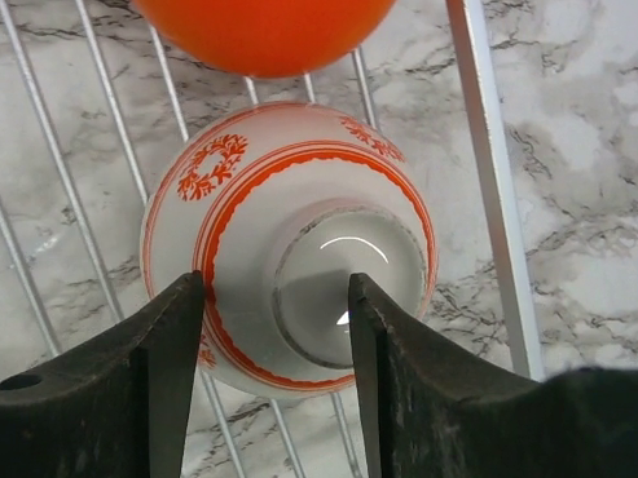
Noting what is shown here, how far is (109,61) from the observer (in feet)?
0.69

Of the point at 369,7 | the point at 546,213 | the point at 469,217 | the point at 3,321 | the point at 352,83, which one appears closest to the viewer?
the point at 369,7

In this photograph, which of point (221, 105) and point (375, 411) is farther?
point (221, 105)

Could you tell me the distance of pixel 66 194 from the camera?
212 mm

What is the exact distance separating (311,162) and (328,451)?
19.3 cm

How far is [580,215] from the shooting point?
32.0 cm

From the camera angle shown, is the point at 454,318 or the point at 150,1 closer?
the point at 150,1

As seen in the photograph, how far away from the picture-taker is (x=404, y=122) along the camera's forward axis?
0.27m

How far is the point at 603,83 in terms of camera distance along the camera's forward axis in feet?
1.02

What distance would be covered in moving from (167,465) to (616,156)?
12.87 inches

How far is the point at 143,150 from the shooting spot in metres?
0.22

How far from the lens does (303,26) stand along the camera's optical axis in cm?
15.4

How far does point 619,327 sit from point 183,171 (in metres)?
0.32

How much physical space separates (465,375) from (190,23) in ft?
0.44

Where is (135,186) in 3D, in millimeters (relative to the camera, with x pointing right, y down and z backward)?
(-82, -23, -222)

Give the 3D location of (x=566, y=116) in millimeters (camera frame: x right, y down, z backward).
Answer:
(148, -73, -305)

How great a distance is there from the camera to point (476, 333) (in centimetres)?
30.3

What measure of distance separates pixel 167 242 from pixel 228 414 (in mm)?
137

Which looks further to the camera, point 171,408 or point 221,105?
point 221,105

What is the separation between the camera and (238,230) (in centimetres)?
13.6

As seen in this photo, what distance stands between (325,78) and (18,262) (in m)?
0.16

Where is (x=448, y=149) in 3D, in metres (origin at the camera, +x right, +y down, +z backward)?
(0.070, -0.049, -0.278)

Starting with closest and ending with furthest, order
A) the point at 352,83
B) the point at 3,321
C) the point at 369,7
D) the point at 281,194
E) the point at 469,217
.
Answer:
1. the point at 281,194
2. the point at 369,7
3. the point at 3,321
4. the point at 352,83
5. the point at 469,217
